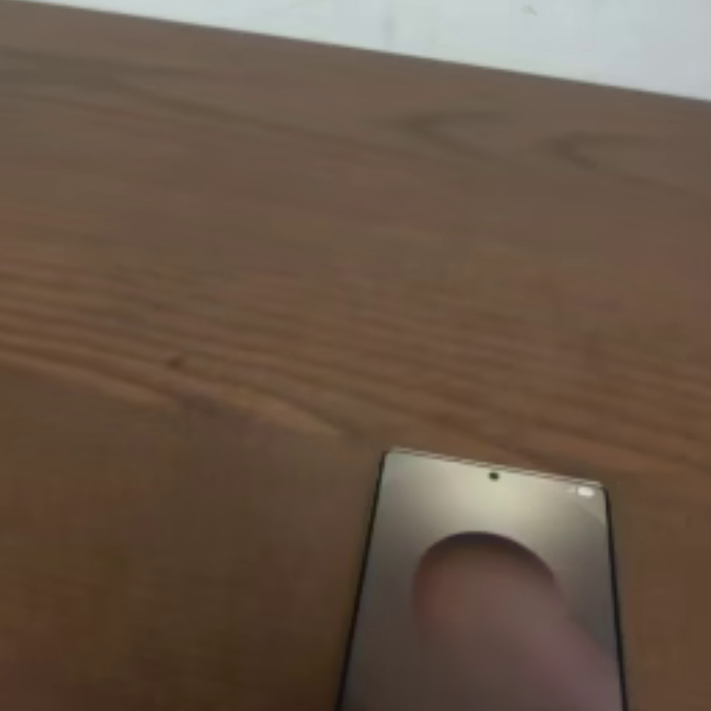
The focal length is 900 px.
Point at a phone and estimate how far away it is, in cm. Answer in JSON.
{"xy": [482, 648], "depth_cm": 25.4}
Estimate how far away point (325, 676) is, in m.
0.246
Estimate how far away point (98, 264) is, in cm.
38.9
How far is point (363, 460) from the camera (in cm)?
31.1
